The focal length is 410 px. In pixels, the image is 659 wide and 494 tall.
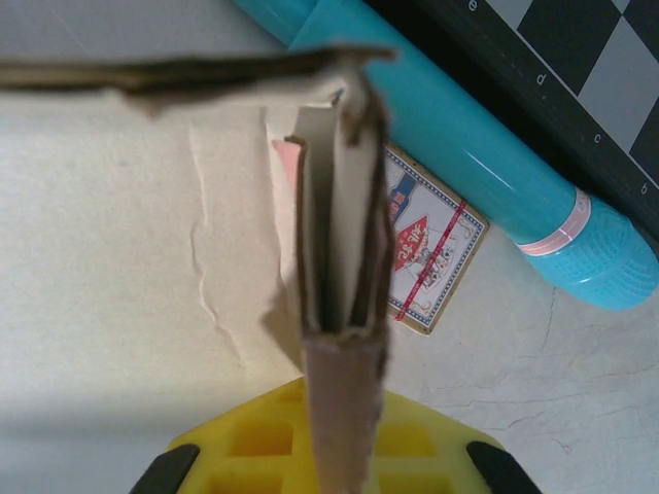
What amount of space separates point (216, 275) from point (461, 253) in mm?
104

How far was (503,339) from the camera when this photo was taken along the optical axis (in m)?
0.216

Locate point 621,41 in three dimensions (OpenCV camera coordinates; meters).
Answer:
(0.122, -0.085, 0.165)

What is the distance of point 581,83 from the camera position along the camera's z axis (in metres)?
0.160

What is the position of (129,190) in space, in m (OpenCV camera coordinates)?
(-0.070, -0.021, 0.144)

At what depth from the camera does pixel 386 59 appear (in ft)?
0.456

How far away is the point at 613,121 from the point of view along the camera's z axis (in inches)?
6.67

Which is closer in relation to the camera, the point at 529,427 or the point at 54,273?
the point at 54,273

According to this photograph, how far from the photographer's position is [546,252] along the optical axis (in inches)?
7.08

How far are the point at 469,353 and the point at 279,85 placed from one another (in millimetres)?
159

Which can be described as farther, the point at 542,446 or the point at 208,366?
the point at 542,446

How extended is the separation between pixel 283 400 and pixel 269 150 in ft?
0.345

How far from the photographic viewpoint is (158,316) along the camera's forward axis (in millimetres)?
153

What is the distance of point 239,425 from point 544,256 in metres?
0.162

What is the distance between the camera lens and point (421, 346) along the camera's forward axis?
0.649 ft

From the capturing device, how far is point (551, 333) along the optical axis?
229 millimetres

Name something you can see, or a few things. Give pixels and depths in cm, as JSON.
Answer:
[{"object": "small printed card pack", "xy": [432, 252], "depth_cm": 17.1}, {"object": "teal cylinder", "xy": [463, 134], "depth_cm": 15.3}]

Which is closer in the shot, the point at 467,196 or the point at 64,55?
the point at 64,55
